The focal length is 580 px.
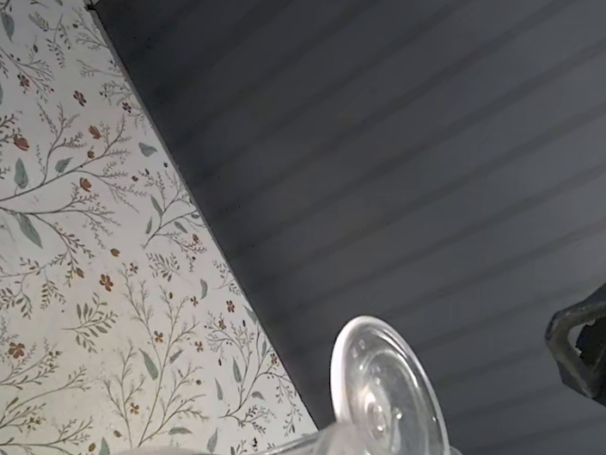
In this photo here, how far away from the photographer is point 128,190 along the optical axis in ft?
2.218

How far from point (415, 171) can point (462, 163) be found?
0.058 m

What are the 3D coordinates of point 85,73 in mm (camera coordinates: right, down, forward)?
(-258, -166, 696)

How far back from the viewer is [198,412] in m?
0.617

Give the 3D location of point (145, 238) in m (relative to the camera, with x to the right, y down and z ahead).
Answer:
(-0.183, 0.015, 0.665)

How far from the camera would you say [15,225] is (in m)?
0.524

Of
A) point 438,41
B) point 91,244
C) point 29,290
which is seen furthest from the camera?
point 438,41

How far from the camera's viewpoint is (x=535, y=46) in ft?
2.177

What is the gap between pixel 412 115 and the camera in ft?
2.382

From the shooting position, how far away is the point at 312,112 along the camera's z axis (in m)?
0.767

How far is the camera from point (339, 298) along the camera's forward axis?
0.818 metres

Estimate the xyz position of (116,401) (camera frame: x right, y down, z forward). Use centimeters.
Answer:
(-17.9, 15.7, 53.4)

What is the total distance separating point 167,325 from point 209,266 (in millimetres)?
128

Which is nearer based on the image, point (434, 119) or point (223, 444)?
point (223, 444)

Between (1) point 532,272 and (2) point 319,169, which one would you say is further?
(2) point 319,169

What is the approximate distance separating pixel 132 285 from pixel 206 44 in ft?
1.114

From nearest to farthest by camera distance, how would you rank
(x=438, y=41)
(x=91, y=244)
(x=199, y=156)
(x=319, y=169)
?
(x=91, y=244) → (x=438, y=41) → (x=319, y=169) → (x=199, y=156)

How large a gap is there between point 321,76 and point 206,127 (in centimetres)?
18.0

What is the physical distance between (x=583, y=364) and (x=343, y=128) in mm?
476

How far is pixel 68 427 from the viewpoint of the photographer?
1.575 feet

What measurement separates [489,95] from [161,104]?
44.5 centimetres

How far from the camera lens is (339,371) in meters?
0.137

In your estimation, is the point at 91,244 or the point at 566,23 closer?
the point at 91,244
